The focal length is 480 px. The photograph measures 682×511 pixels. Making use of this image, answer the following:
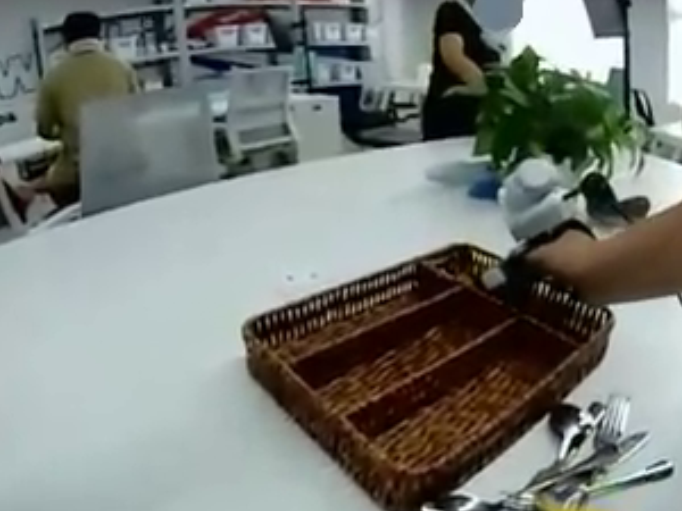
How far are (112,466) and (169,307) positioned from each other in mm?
282

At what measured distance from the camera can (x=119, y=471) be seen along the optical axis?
1.108 feet

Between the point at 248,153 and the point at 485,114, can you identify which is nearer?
the point at 485,114

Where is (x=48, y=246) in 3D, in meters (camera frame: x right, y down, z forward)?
(-0.572, -0.030, 0.820)

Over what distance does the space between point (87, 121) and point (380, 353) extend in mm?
1397

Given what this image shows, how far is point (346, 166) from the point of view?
1.310 metres

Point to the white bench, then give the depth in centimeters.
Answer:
(146, 505), 30.9 centimeters

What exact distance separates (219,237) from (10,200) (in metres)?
1.266

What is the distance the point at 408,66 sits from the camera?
6.909 metres

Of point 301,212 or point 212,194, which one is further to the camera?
point 212,194

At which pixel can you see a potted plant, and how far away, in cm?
(555, 119), 81.6 cm

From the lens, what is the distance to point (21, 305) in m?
0.597

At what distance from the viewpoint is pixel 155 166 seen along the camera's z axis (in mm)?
1479

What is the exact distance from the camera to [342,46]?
620.2 centimetres

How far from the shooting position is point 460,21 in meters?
1.654

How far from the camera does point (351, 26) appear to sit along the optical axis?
6310 mm

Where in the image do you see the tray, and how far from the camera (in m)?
[430,371], 0.424 m

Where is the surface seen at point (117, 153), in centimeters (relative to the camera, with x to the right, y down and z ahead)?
(-72.8, -36.0, 144.7)

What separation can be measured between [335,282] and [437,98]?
1.406 m

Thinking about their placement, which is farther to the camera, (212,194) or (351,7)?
(351,7)
